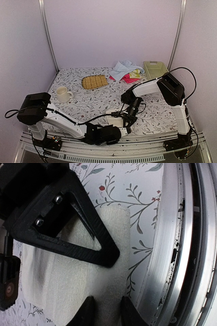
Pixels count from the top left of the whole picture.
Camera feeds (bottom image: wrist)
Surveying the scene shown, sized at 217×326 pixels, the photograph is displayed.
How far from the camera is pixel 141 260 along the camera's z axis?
0.329 feet

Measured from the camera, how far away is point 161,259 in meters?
0.10

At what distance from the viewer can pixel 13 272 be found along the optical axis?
86 mm

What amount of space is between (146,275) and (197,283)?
0.156 ft

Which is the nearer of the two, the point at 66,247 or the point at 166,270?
the point at 66,247

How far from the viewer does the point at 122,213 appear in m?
0.11

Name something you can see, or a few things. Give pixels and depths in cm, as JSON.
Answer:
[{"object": "cream towel", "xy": [67, 278], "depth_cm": 11.3}, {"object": "metal rail", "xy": [176, 248], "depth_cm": 10.6}]

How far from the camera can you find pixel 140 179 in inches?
4.66

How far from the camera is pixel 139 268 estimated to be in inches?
3.92

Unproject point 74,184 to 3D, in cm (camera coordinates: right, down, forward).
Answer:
(-2.4, -4.2, 7.4)

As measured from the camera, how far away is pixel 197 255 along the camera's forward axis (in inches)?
3.53

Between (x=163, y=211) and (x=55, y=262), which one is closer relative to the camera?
(x=163, y=211)

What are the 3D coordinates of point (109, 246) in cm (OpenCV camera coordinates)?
(0.1, 0.3, 8.9)

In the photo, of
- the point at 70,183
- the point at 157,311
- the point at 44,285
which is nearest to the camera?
the point at 70,183

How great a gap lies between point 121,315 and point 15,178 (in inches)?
5.09

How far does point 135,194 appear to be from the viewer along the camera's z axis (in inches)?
4.62

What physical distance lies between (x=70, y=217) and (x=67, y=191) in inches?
1.49

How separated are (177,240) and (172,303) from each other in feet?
0.21
